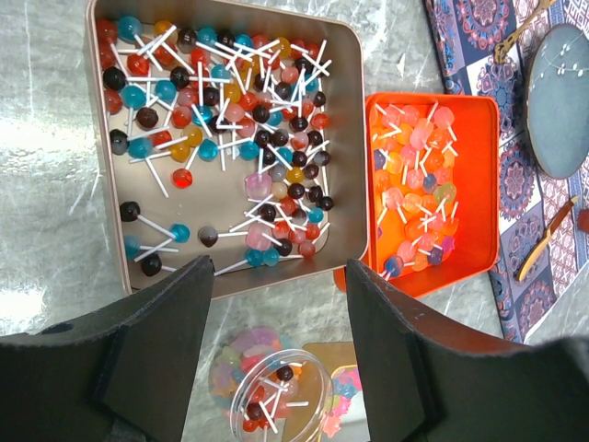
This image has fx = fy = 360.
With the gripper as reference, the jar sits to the left.
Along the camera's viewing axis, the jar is 27.7 cm out.
